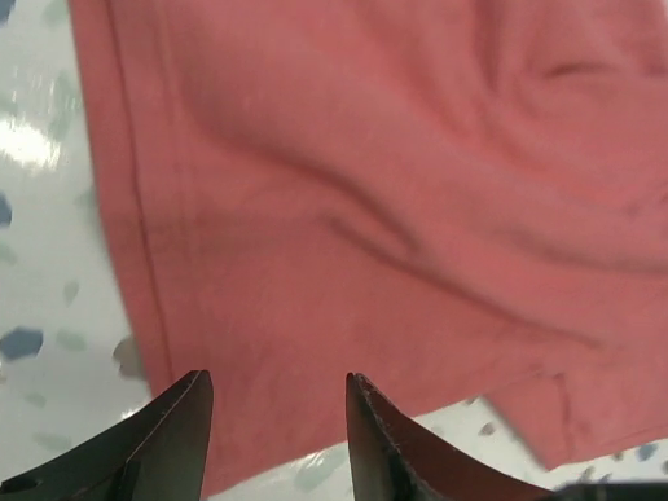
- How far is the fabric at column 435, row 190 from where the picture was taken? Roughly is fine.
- From the lens, the fabric is about 26 centimetres away.
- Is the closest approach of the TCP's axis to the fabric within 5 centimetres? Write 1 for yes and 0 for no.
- 0
